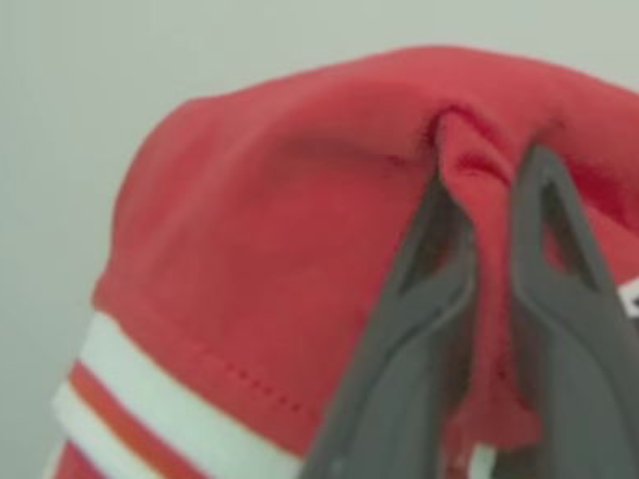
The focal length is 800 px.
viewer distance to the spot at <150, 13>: 0.491 meters
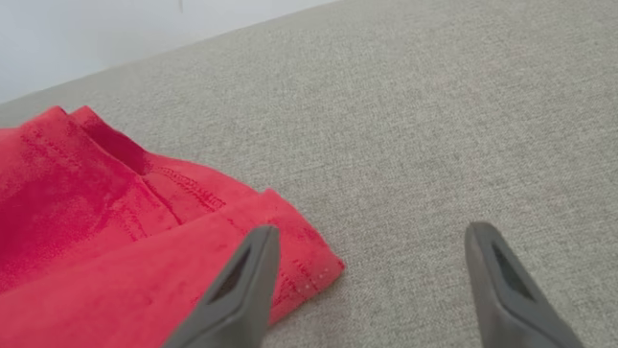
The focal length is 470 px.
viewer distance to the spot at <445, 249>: 0.153 meters
